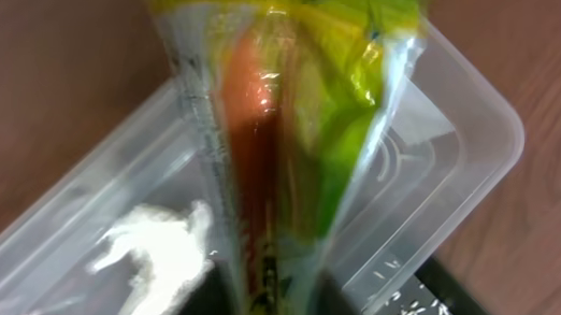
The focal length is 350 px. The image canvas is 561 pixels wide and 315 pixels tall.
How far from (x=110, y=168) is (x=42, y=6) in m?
0.135

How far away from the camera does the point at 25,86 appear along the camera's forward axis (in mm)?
247

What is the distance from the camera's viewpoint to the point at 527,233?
26.4 cm

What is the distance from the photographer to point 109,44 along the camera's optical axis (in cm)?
25.5

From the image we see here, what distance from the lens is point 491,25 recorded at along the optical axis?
280mm

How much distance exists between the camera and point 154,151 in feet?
0.795

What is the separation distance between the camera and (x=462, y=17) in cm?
27.8

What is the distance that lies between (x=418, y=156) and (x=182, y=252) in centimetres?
18.0

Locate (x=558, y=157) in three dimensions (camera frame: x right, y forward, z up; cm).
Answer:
(21.0, 27.3, 0.0)

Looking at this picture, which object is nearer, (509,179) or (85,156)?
(85,156)

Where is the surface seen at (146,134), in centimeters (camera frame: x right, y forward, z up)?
(-9.6, 24.7, 1.6)

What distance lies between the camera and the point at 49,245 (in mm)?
233

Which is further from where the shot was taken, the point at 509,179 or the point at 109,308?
the point at 509,179

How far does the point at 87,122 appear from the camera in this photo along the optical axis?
0.248 metres

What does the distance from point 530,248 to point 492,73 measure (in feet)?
0.440

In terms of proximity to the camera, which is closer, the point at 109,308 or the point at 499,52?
the point at 109,308

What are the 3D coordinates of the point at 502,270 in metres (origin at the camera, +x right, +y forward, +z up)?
(0.162, 0.260, -0.083)

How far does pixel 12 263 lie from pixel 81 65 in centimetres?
15.0

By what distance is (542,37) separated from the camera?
0.282 m

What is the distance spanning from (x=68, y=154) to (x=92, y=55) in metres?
0.076

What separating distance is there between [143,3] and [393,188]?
0.233 meters
